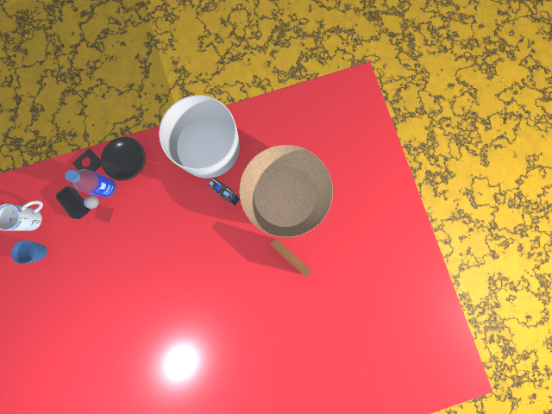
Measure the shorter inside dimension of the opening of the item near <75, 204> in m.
~0.041 m
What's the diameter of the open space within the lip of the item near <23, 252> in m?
~0.062 m
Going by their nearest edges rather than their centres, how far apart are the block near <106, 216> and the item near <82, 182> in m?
~0.031 m
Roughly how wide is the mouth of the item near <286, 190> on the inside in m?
~0.252 m
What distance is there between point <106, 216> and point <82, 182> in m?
~0.161 m
